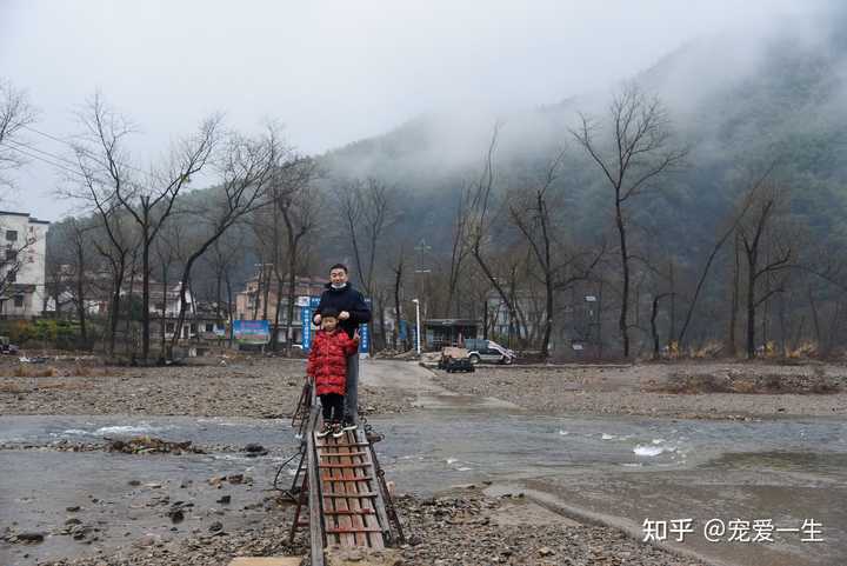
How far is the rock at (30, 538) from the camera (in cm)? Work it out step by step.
Endpoints: (16, 537), (44, 537)
Actual span ≈ 29.6 cm
Span in pixels = 44 − 16 = 28 px
Focal length ≈ 810 px
Depth = focal length × actual span / span in pixels = 810 × 29.6 / 28 = 856.3 cm
